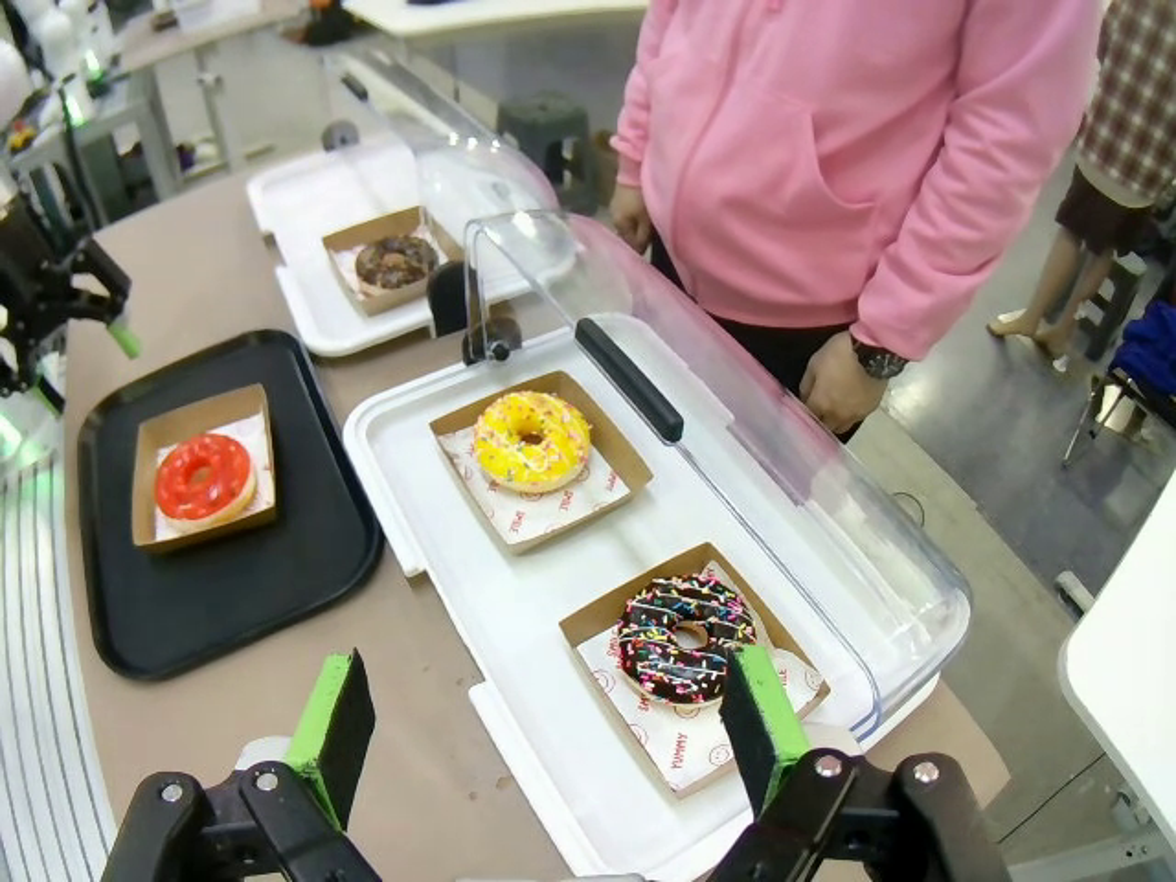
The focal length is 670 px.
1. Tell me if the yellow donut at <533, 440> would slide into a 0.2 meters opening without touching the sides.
Yes.
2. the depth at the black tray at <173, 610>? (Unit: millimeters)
About 450 millimeters from the camera.
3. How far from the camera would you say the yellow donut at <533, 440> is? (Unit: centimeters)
Looks like 54.3 centimeters.
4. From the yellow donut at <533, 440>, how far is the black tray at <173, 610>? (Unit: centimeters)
33.0 centimeters or so.
